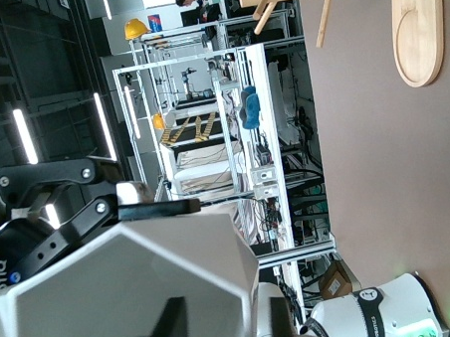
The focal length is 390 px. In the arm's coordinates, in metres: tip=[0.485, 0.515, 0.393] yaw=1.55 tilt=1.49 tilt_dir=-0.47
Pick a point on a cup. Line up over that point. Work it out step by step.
Cup: pixel (130, 306)
Where the gripper would land: (226, 317)
Gap right in the image ≈ -0.014 m
Gap up in the image ≈ -0.009 m (as if seen from straight overhead; perspective puts the point's pixel above the landing spot)
Image right, in the arm's axes = (cos(yaw), sin(yaw)) = (cos(1.55), sin(1.55)) = (0.021, 1.000)
Image up, in the arm's axes = (-sin(yaw), cos(yaw)) = (-1.000, 0.021)
Move = gap right · image right + gap up · image up = -0.014 · (0.021, 1.000) + (-0.009) · (-1.000, 0.021) = (0.009, -0.014) m
Goal = tip + move = (0.485, 0.515) + (0.009, -0.014) = (0.494, 0.501) m
Length of the move = √(0.009² + (-0.014)²) = 0.017 m
Lined up before the move (within 0.02 m)? 0.017 < 0.02, so yes
